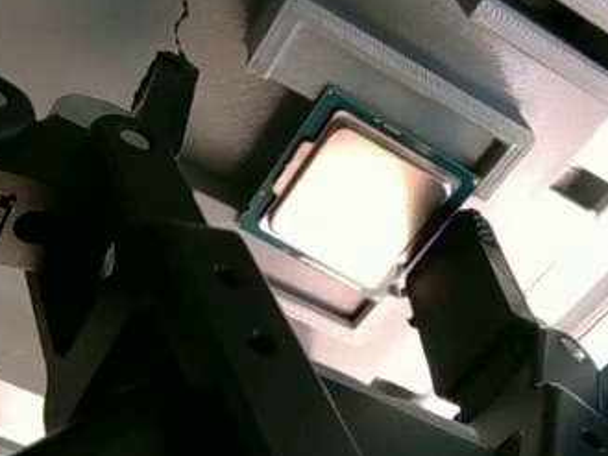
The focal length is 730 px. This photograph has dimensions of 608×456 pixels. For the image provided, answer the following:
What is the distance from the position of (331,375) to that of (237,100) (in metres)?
0.079

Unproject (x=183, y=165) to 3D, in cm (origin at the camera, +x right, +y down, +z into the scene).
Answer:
(-2.7, -1.4, 16.3)

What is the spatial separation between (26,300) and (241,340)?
0.122 metres

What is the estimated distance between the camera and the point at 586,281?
19.4 centimetres

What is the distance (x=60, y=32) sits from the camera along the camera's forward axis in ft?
0.477

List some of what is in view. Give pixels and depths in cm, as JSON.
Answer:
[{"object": "cpu", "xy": [359, 204], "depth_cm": 15.4}]

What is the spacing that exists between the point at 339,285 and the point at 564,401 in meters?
0.074

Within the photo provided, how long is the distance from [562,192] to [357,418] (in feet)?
0.366

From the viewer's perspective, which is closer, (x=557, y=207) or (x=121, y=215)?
(x=121, y=215)

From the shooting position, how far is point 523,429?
0.103m

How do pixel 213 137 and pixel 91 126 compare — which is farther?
pixel 213 137

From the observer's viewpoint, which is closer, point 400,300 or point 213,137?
point 213,137

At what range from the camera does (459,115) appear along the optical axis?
147 millimetres

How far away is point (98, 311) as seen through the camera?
0.100 metres

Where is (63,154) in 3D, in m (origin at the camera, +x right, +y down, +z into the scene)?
(-0.037, -0.011, 0.111)

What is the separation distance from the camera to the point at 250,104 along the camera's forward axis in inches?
6.11

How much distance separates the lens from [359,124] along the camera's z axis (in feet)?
0.475

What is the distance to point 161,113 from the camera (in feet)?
0.418
